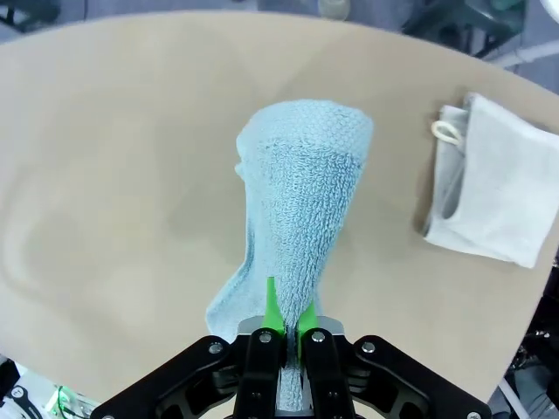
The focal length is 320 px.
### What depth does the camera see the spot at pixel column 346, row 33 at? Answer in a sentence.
From the lens, the spot at pixel column 346, row 33 is about 29 cm away.

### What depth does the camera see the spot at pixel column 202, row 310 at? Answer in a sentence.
From the lens, the spot at pixel column 202, row 310 is about 37 cm away.

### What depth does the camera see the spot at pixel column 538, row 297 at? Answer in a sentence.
From the lens, the spot at pixel column 538, row 297 is about 35 cm away.

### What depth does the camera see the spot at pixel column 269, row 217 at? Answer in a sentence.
From the lens, the spot at pixel column 269, row 217 is about 13 cm away.

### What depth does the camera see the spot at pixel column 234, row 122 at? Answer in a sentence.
From the lens, the spot at pixel column 234, row 122 is about 31 cm away.

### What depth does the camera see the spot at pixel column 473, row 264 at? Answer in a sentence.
From the lens, the spot at pixel column 473, row 264 is about 34 cm away.

